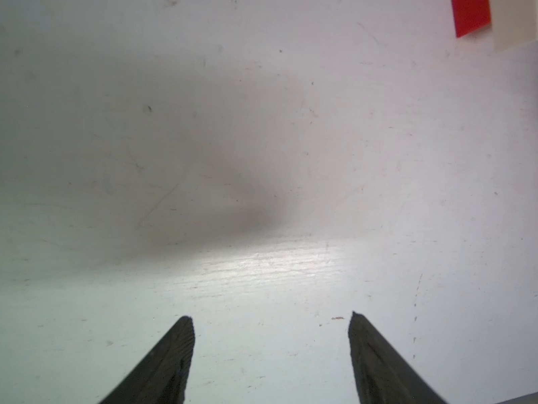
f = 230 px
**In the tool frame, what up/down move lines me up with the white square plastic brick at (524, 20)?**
111 mm up

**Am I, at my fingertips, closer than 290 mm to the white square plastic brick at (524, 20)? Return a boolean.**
true

